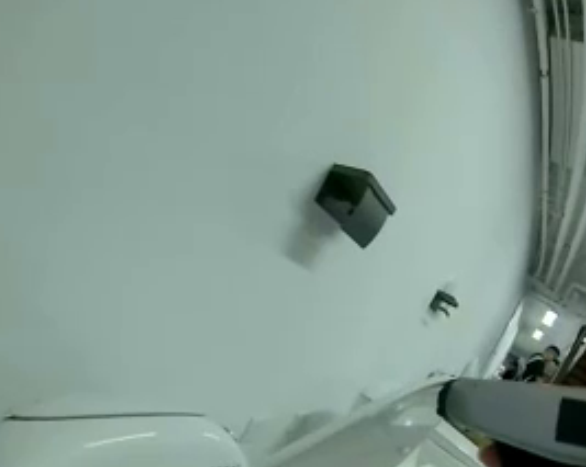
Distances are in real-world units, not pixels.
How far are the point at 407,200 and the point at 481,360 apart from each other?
3.864m

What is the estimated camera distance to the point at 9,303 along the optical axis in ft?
1.226

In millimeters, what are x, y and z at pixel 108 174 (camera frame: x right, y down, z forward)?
(-259, -95, 446)

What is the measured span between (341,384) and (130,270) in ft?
3.178

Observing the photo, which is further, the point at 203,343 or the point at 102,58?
the point at 203,343

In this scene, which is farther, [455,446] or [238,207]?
[455,446]

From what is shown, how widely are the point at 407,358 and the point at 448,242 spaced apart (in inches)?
25.14

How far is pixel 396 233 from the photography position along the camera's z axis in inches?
42.37

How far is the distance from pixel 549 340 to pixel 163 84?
660.3 centimetres

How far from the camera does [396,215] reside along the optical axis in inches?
40.96

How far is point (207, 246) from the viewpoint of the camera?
23.54 inches

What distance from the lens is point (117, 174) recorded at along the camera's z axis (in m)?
0.456

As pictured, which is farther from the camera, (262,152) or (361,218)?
(361,218)

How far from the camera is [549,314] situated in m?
4.821

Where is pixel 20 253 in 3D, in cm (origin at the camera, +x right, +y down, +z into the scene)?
(-37.1, 0.7, 37.8)

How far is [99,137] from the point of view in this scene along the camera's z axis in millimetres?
425

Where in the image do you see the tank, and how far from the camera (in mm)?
(91, 459), 222 mm

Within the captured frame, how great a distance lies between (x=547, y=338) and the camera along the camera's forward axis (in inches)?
190.88
